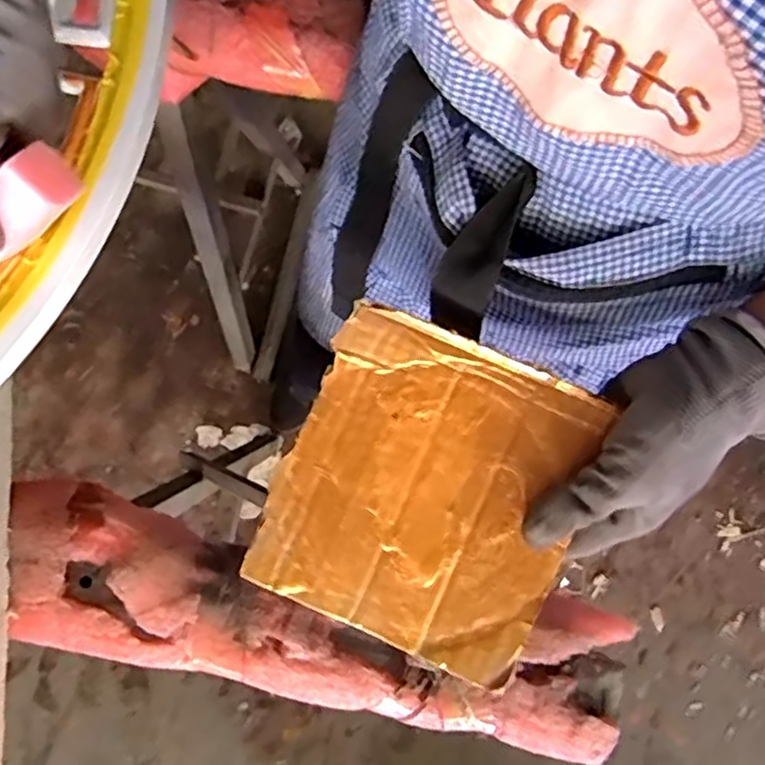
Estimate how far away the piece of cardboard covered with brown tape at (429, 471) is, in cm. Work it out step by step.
Endpoints: (489, 348), (365, 634)
Real span ≈ 16.3 cm
Span in the image = √((489 - 365)² + (634 - 348)²) = 312 px
Focal length ≈ 690 px
Depth = focal length × real span / span in the image = 690 × 16.3 / 312 = 36.0 cm
